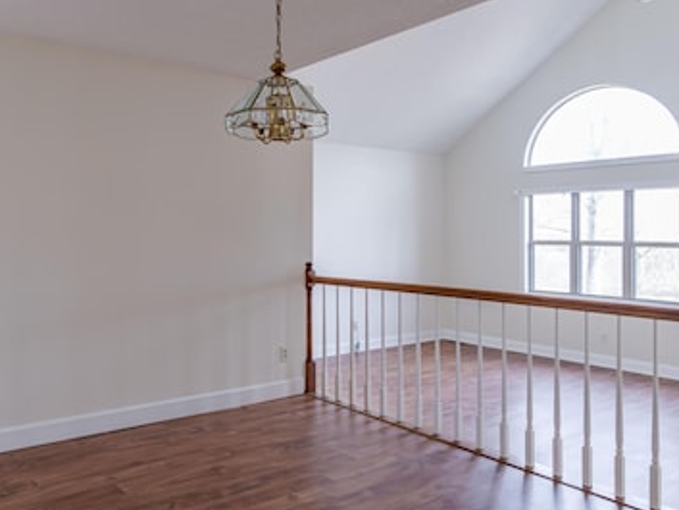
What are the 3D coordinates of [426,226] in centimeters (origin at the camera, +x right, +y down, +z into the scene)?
(107, -39, 777)

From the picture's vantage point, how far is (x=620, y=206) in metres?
6.54

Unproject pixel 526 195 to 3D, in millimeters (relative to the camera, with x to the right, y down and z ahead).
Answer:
(2118, -710, 7138)

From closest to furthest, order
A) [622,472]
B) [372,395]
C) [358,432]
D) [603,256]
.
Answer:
[622,472] → [358,432] → [372,395] → [603,256]

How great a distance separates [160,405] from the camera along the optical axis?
388 cm

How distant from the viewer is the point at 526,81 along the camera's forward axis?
705cm

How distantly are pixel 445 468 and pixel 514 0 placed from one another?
13.9 feet

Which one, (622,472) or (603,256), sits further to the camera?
(603,256)

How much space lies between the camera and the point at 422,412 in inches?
178

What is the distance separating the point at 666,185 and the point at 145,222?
197 inches

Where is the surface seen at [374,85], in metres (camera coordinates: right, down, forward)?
(0.33, -1.68, 5.84)

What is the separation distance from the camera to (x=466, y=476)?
3255 millimetres

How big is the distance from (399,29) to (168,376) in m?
2.63

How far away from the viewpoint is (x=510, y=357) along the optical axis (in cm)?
698

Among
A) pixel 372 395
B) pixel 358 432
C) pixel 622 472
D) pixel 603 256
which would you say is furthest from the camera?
pixel 603 256

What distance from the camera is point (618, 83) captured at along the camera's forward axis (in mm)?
6361

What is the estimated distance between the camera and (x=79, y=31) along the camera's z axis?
3.14 m

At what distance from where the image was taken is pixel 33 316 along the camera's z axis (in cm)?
332

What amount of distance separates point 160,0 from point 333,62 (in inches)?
106

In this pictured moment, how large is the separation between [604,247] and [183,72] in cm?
487

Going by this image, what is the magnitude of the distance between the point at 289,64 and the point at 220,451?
101 inches

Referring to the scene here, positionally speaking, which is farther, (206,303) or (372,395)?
(372,395)

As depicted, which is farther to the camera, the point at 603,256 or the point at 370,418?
the point at 603,256
